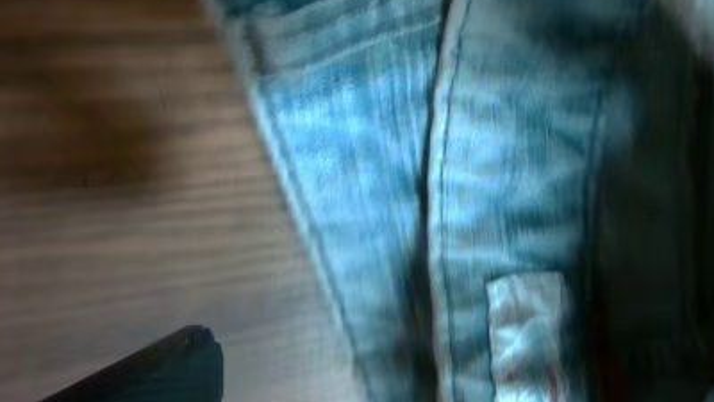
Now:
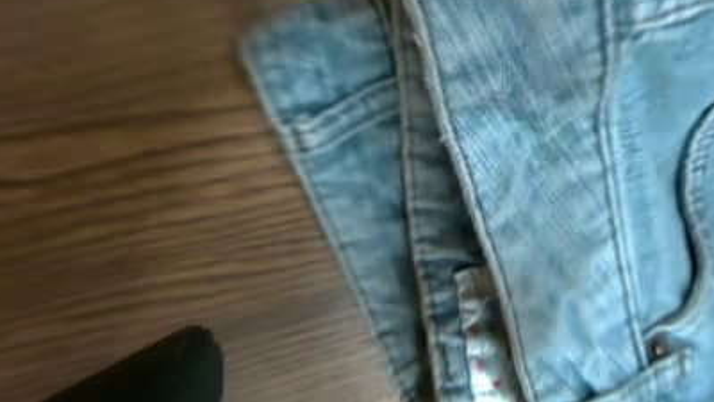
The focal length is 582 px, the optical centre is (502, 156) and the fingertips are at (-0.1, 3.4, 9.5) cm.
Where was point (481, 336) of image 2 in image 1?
[516, 382]
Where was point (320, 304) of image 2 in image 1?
[275, 305]
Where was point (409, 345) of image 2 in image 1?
[400, 378]
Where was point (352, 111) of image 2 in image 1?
[359, 11]
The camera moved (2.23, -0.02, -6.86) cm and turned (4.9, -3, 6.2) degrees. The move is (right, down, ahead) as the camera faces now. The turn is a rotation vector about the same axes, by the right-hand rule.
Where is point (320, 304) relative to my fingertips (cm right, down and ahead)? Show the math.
In image 1: (275, 305)
Lens distortion: small
With the camera's turn undone = (275, 305) rotated by (-4.9, 3, -6.2) degrees = (324, 379)
Disparity in y = 379 − 304 = 75 px
Pixels from centre = 379 − 156 = 223 px
Depth = (focal length × move down − pixels from centre × move ahead) ÷ disparity = (582 × (-0.02) − 223 × (-6.86)) ÷ 75 = (-11.64 − (-1529.78)) ÷ 75 = 1518.14 ÷ 75 = 20.2 cm
Right of the camera = (x − centre x) × depth ÷ focal length = (320 − 502) × 20.2 ÷ 582 = -6.3 cm
Down from the camera = (y − centre y) × depth ÷ focal length = (304 − 156) × 20.2 ÷ 582 = 5.1 cm
Offset = (right, down, depth) − fingertips = (-6.3, 5.1, 20.2) − (-0.1, 3.4, 9.5) = (-6.2, 1.7, 10.7) cm
Is that point where the fingertips would close? no
